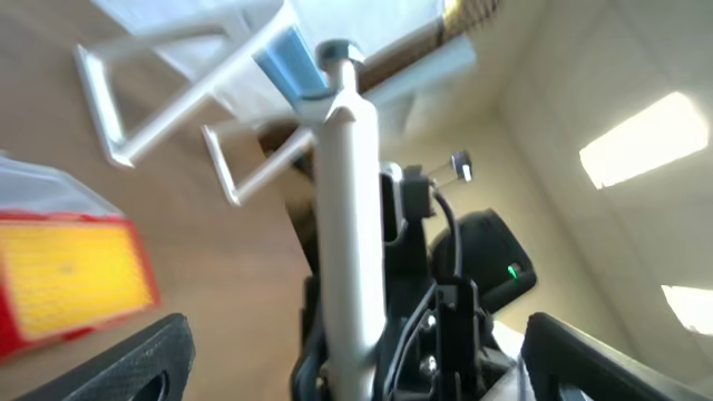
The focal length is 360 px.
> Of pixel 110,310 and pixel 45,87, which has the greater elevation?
It's pixel 110,310.
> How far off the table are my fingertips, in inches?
I'd estimate 10 inches.
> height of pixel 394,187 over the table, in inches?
It's 11 inches up.
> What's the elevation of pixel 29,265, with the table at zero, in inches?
It's 2 inches up.
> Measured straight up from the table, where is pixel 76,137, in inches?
Its height is 0 inches.
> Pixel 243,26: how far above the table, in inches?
Its height is 8 inches.
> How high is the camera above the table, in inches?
It's 11 inches up.
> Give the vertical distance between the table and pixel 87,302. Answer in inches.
Its height is 2 inches.
